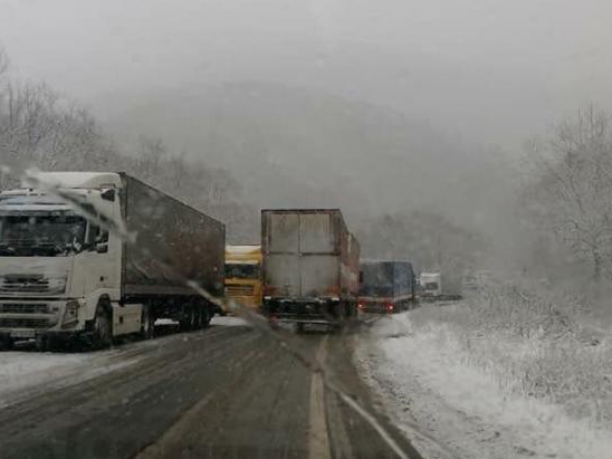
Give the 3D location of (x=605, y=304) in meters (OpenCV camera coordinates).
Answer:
(6.90, 1.72, 17.54)

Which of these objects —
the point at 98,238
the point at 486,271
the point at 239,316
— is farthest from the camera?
the point at 486,271

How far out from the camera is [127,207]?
60.1 ft

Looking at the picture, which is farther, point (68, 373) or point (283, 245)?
point (283, 245)

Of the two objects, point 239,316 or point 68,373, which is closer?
point 239,316

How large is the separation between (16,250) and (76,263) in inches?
51.1

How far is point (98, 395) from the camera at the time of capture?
32.8 feet

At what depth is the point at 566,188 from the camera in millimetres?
31579

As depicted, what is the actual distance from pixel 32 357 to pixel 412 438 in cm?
991

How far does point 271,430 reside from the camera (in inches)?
307

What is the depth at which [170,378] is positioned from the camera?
1210 centimetres

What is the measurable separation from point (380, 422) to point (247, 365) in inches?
242

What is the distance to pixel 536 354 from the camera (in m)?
14.2

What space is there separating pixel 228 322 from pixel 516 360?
22.3 metres

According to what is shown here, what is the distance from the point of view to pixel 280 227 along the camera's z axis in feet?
84.8

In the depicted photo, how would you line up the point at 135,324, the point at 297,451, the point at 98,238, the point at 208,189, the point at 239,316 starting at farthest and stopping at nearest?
the point at 208,189 > the point at 135,324 > the point at 98,238 > the point at 297,451 > the point at 239,316

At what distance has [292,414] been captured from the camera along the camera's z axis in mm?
8834

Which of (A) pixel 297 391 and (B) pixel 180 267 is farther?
(B) pixel 180 267

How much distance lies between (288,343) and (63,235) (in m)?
11.8

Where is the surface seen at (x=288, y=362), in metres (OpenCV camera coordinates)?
(-0.34, 2.60, 14.78)

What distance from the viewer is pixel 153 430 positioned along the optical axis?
7.62m

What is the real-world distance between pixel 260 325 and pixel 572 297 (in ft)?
51.7

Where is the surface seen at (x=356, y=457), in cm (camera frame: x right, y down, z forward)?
(44, 199, 659)
